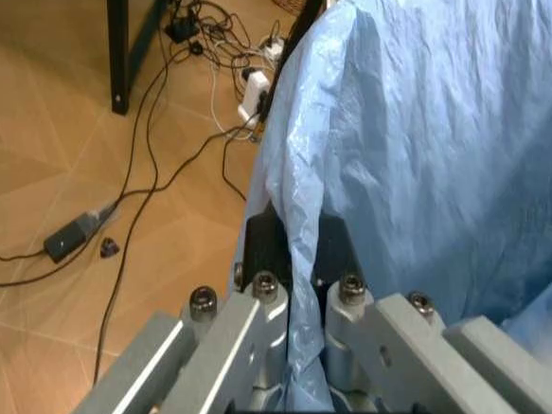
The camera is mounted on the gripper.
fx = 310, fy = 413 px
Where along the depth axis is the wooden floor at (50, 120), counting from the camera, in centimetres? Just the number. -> 103.6
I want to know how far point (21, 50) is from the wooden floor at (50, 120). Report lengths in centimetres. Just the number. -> 30.6
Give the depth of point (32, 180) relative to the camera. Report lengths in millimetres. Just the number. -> 918
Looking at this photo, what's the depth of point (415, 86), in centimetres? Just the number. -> 14.5
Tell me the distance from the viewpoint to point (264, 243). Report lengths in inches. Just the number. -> 4.1
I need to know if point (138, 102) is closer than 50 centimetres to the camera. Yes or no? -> No.
